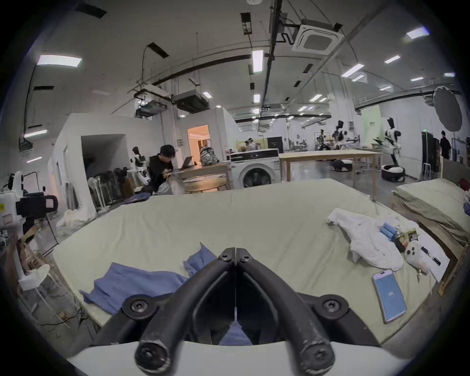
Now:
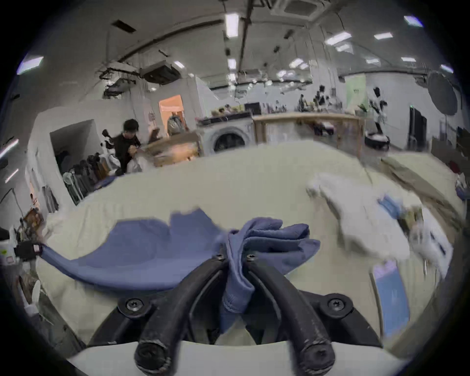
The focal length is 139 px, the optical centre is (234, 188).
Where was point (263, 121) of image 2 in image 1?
[287, 159]
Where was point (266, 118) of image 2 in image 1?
[291, 156]
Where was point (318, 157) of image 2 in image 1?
[336, 195]
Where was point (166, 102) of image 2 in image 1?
[194, 130]
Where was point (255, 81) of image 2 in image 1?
[278, 116]
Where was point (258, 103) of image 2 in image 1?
[280, 138]
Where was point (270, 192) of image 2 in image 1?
[299, 223]
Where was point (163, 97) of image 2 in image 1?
[192, 125]
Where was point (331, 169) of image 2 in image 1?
[345, 205]
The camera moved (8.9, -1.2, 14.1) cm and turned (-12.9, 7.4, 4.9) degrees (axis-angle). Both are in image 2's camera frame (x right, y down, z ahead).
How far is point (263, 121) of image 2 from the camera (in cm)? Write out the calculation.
Same point in image 1: (287, 159)
Lens distortion: too large to triangulate
Estimated depth: about 137.0 cm
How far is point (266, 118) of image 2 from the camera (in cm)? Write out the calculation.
Same point in image 1: (291, 156)
Lens distortion: too large to triangulate
Estimated depth: about 135.4 cm
